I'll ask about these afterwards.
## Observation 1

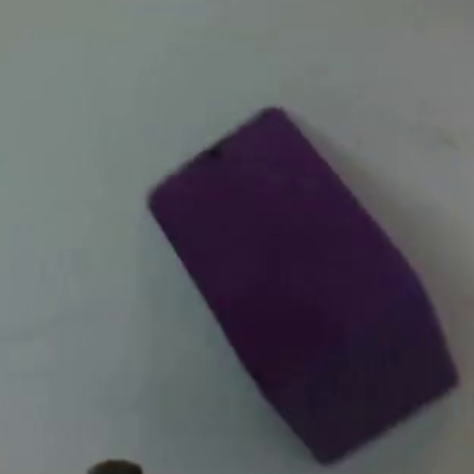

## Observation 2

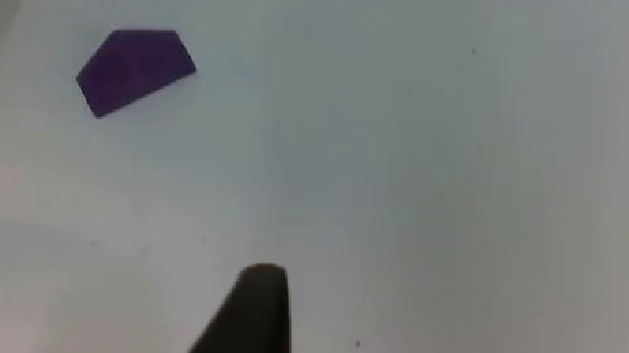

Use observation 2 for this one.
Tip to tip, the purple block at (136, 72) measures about 5.9 centimeters.
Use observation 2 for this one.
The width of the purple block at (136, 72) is 3.7 centimeters.
